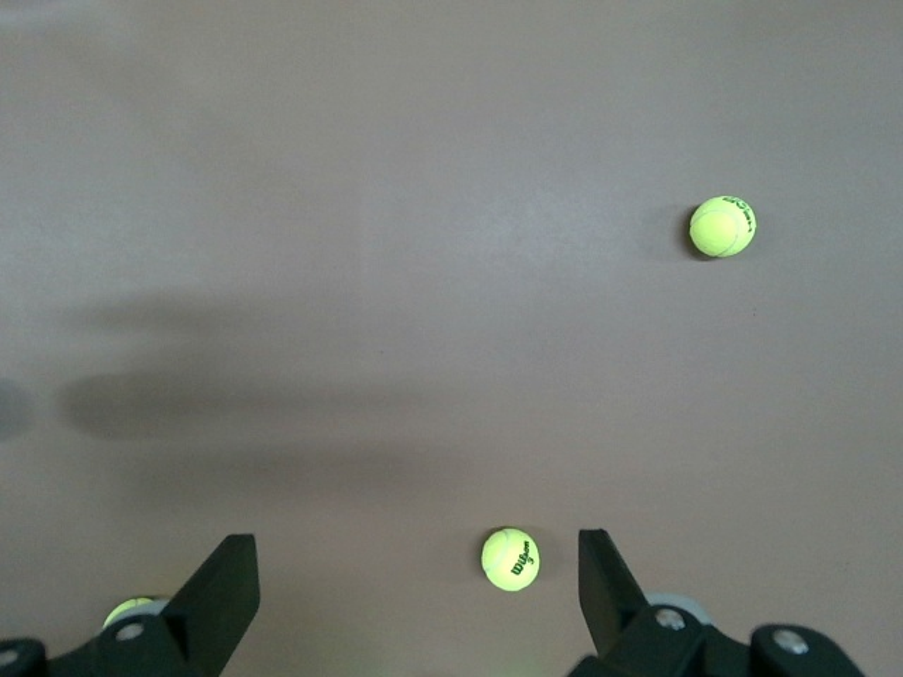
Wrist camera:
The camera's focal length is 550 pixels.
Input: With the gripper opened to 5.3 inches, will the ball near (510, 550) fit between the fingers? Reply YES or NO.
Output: YES
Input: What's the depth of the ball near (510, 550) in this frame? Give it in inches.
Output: 24.7 inches
